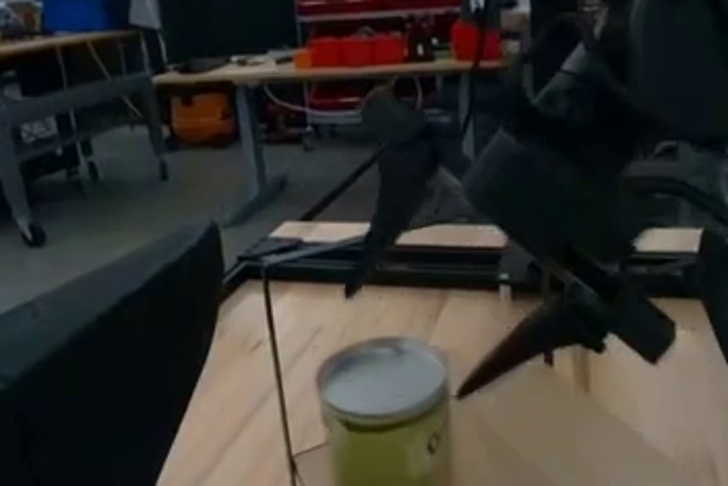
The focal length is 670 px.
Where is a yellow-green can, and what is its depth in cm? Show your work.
Location: (381, 379)
Edges: (325, 427), (447, 422)
Size in the image = √((447 − 325)² + (427 − 422)²) = 122 px
Physical size ≈ 6.3 cm
Distance = focal length × physical size / size in the image = 670 × 6.3 / 122 = 34.6 cm
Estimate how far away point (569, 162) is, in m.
0.261
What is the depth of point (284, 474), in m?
0.480
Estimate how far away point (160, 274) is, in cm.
8.3
